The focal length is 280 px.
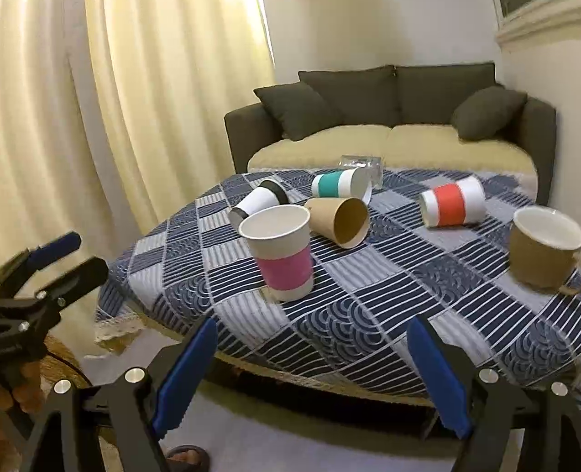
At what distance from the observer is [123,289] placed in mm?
446

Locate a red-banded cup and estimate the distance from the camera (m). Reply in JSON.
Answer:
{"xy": [452, 205], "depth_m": 0.347}

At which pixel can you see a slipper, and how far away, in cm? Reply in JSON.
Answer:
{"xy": [185, 457], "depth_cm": 45.4}

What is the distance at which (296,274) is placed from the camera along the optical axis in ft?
0.96

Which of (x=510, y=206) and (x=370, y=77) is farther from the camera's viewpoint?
(x=370, y=77)

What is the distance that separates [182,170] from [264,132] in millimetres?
407

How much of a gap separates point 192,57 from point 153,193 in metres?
0.70

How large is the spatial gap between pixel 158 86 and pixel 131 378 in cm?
125.0

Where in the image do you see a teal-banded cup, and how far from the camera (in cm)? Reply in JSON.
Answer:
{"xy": [342, 184], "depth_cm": 45.5}

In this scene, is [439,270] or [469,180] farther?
[469,180]

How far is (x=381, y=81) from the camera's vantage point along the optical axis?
1.23 metres

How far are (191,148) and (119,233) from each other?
558 mm

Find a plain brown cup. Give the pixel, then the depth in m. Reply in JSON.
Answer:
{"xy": [339, 221], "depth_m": 0.386}

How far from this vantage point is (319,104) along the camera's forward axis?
127.0 centimetres

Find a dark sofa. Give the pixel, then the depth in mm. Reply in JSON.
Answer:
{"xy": [391, 121], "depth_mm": 1295}

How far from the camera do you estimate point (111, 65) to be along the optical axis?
2.399 ft

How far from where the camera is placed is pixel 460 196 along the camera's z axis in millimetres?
342

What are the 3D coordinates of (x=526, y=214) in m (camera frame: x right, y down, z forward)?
(0.287, -0.030, 0.252)

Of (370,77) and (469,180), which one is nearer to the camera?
(469,180)

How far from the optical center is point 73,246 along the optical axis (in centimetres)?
20.4

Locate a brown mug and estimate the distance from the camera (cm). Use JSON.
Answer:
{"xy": [544, 247], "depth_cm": 19.6}

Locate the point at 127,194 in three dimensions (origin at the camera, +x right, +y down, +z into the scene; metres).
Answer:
(-0.619, -0.160, 0.924)

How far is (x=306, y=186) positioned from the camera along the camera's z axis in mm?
628
